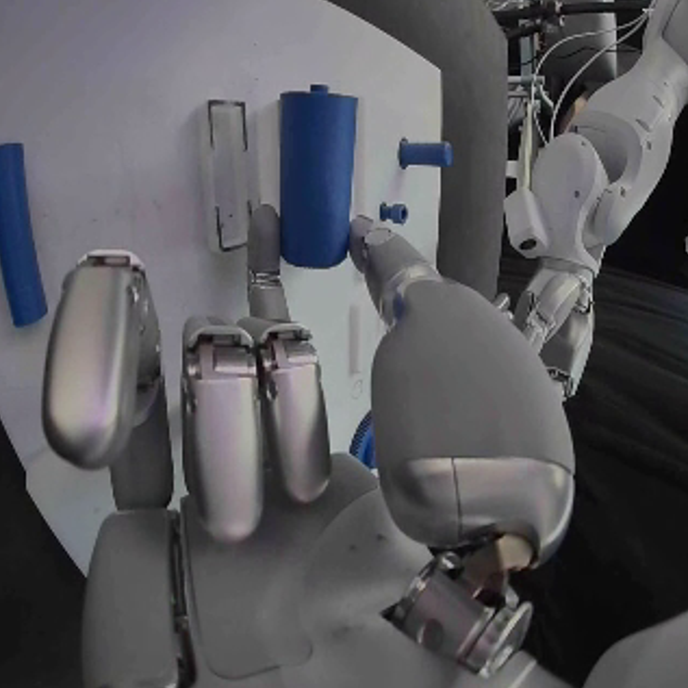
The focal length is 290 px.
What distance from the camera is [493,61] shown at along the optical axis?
39.4 centimetres

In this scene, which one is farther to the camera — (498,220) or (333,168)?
(498,220)

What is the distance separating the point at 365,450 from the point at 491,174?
45.1cm

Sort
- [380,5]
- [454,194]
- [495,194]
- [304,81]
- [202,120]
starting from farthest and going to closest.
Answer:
[495,194] > [454,194] > [380,5] > [304,81] > [202,120]

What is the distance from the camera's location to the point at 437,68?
249mm

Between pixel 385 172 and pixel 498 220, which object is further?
pixel 498 220

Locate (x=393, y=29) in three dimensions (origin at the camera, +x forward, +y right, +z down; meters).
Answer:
(0.189, 0.047, -0.215)

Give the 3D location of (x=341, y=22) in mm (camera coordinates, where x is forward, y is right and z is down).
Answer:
(146, 1, -171)

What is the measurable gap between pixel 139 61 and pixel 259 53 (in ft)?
0.209

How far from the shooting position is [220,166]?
112 mm

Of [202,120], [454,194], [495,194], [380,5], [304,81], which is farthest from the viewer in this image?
[495,194]

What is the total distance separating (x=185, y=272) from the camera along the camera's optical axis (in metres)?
0.126

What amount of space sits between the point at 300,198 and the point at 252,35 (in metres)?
0.082

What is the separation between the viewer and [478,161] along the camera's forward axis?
396 millimetres

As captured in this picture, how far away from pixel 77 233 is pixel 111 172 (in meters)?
0.025

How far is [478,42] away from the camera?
32.9 cm

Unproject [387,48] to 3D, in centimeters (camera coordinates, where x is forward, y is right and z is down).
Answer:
(18.4, 3.8, -18.9)

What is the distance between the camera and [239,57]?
0.362 feet

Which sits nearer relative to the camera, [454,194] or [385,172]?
[385,172]

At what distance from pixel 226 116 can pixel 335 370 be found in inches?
6.50

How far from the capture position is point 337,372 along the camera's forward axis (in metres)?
0.235

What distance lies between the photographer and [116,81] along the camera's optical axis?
7.5cm

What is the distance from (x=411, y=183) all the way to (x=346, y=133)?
0.505ft
